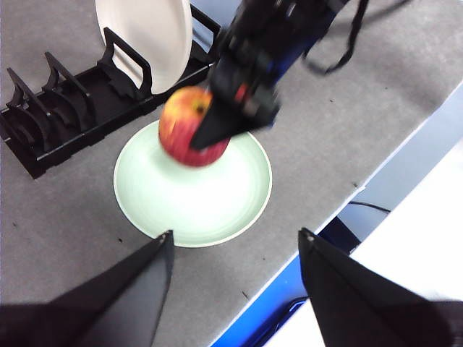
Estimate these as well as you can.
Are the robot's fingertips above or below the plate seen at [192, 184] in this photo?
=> Below
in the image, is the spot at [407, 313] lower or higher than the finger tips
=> Lower
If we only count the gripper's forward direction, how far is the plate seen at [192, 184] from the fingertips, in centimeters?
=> 29.0
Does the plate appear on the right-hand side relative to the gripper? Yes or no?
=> No
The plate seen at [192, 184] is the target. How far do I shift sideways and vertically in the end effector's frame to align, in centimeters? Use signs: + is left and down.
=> 6.0, 9.5
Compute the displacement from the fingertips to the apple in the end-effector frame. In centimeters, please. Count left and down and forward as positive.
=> 4.2, -0.5, 17.5
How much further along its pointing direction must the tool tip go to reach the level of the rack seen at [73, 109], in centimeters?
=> 34.6
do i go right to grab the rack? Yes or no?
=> No
